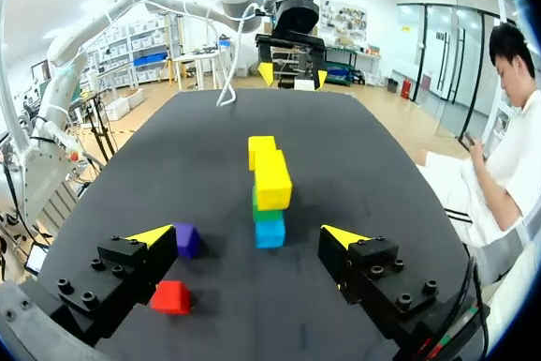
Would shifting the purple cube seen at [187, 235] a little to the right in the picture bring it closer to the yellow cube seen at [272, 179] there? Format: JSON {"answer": "yes"}
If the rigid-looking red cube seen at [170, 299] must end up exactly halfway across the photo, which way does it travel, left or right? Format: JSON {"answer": "right"}
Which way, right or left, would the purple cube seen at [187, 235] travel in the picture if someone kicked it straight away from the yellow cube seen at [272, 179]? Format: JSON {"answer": "left"}
